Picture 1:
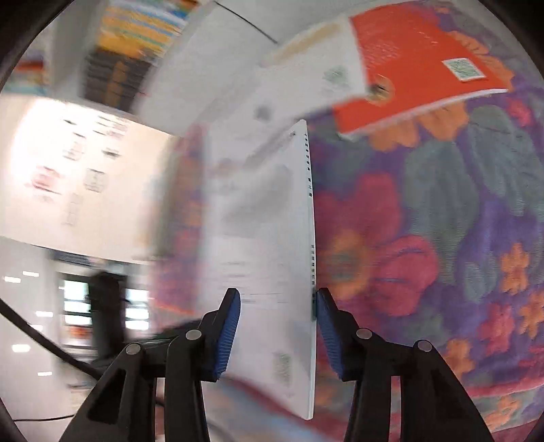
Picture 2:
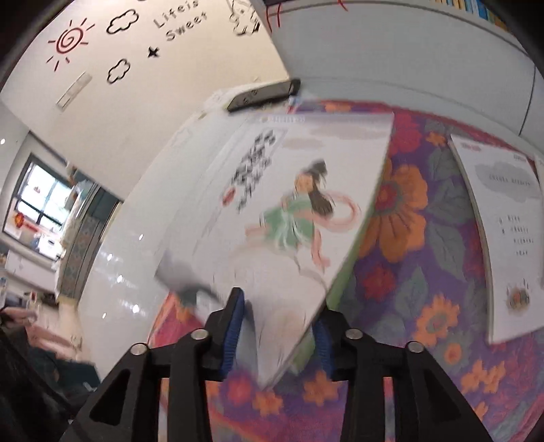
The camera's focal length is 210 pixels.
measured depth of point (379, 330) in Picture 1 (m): 0.121
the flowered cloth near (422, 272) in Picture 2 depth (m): 0.142
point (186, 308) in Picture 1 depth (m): 0.305
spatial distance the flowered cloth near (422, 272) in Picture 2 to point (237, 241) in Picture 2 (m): 0.151
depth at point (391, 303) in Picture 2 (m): 0.144
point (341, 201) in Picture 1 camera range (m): 0.160
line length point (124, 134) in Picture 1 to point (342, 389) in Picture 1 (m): 2.008
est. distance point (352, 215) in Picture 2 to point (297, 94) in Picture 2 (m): 0.324
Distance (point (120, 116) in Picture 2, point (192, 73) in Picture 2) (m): 0.546
